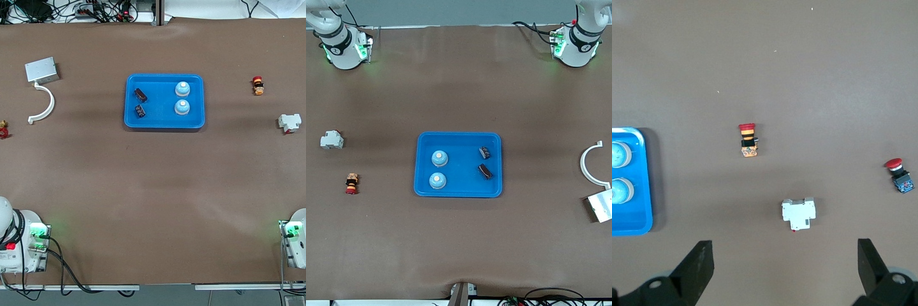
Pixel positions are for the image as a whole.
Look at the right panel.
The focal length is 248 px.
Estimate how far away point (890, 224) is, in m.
0.611
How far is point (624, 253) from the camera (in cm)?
63.7
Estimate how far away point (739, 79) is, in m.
0.588
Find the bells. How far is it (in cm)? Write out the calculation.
Pixel: (613, 154)
Opposite edges: (615, 141), (615, 168)
Size in the image = 168 - 141 = 27 px
Physical size ≈ 6.2 cm
Distance from the camera = focal length * physical size / size in the image = 248 * 6.2 / 27 = 56.9 cm
